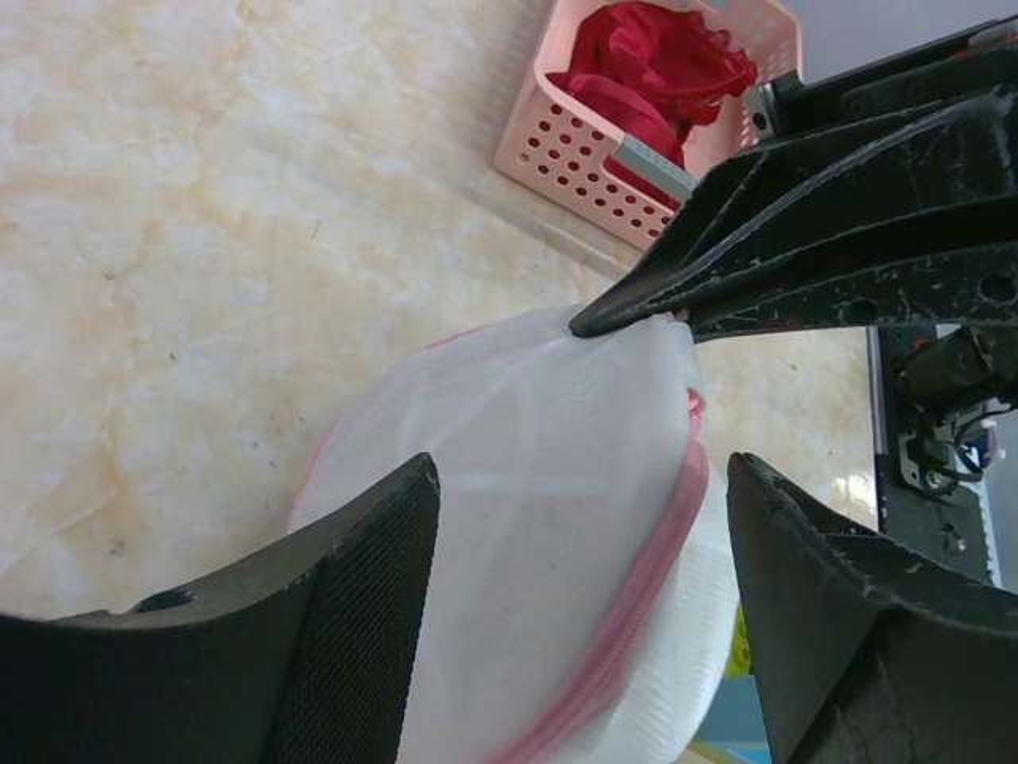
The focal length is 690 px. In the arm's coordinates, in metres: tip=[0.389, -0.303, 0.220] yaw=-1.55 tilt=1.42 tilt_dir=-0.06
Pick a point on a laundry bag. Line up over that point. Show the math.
Laundry bag: at (579, 608)
Going straight down, the gripper lands at: (535, 509)
Error right in the picture ~ 0.010 m
Error up in the picture ~ -0.024 m
Picture right, in the arm's axes = (cos(yaw), sin(yaw)) = (cos(-1.55), sin(-1.55)) = (0.021, -1.000)
Picture up, in the arm's axes = (-sin(yaw), cos(yaw)) = (1.000, 0.021)
Move = error right * picture right + error up * picture up = 0.010 * (0.021, -1.000) + (-0.024) * (1.000, 0.021) = (-0.024, -0.011) m
Goal = tip + move = (0.389, -0.303) + (-0.024, -0.011) = (0.365, -0.314) m
Length of the move = sqrt((-0.024)**2 + (-0.011)**2) = 0.026 m
Lined up to begin with (within 0.02 m)? 0.026 >= 0.02, so no
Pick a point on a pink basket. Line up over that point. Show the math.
Pink basket: at (555, 147)
Going straight down, the gripper lands at: (535, 509)
Error right in the picture ~ 0.056 m
Error up in the picture ~ 0.289 m
Picture right, in the arm's axes = (cos(yaw), sin(yaw)) = (cos(-1.55), sin(-1.55)) = (0.021, -1.000)
Picture up, in the arm's axes = (-sin(yaw), cos(yaw)) = (1.000, 0.021)
Move = error right * picture right + error up * picture up = 0.056 * (0.021, -1.000) + 0.289 * (1.000, 0.021) = (0.290, -0.050) m
Goal = tip + move = (0.389, -0.303) + (0.290, -0.050) = (0.679, -0.353) m
Length of the move = sqrt(0.290**2 + (-0.050)**2) = 0.294 m
Lined up to begin with (within 0.02 m)? 0.294 >= 0.02, so no
